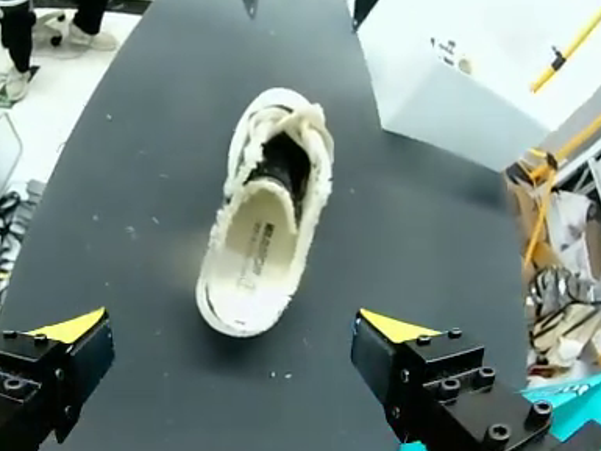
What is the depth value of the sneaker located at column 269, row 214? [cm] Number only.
30.2
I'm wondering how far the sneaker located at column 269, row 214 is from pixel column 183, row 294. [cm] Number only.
10.6
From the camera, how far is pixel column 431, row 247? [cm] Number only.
40.1
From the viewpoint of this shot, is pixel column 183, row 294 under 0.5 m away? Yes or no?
Yes.
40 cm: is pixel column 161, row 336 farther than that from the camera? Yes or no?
No.
